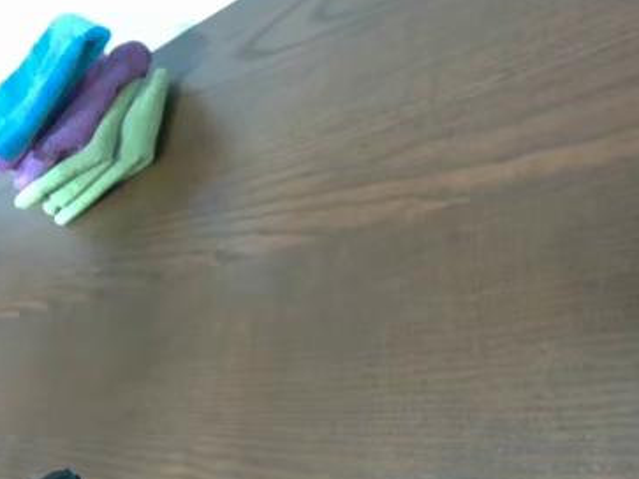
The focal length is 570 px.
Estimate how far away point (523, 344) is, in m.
0.260
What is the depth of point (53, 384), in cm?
49.3
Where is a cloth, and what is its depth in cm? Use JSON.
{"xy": [14, 113], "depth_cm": 53.9}
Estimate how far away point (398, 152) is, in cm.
36.3
